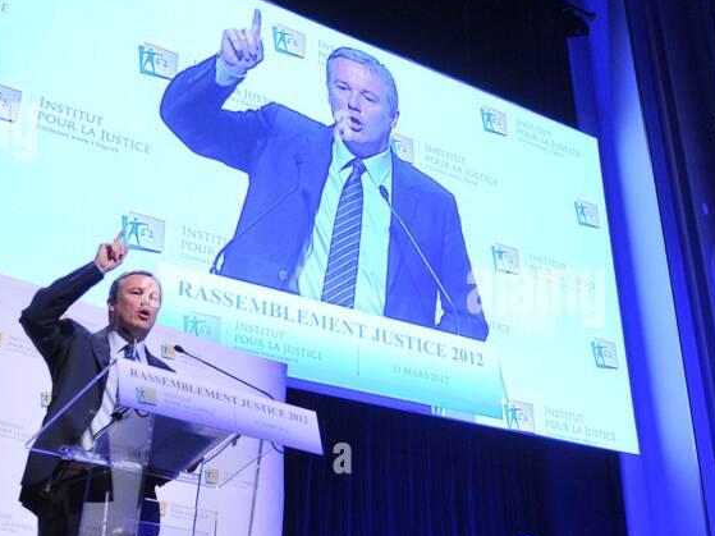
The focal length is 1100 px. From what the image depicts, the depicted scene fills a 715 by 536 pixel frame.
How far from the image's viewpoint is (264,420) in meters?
2.35

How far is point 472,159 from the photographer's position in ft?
17.4

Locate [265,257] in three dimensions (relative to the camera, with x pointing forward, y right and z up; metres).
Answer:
(4.48, -0.35, 0.04)

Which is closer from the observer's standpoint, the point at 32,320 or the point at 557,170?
the point at 32,320

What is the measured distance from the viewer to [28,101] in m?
4.24

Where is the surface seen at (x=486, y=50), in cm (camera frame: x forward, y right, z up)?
(697, 82, 136)

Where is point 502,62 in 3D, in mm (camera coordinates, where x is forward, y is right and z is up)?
(6999, 920, 1297)

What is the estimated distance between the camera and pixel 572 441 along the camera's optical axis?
4873 millimetres

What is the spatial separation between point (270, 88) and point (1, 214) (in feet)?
4.39

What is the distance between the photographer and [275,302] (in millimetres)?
4387

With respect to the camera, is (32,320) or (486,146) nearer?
(32,320)

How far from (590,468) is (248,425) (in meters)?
4.14

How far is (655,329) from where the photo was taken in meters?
6.01

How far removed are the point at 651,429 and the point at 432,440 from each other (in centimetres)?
122

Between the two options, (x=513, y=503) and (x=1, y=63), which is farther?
(x=513, y=503)

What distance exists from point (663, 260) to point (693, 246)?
346mm

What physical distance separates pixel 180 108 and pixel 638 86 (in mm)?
2914

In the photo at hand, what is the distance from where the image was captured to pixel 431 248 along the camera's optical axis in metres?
4.88

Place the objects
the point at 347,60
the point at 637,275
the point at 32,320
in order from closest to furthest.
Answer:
the point at 32,320, the point at 347,60, the point at 637,275

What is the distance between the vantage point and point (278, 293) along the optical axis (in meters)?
4.42

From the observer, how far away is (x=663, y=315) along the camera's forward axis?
601cm

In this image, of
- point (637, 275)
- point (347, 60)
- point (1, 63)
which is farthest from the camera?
point (637, 275)

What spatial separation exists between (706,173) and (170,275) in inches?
123
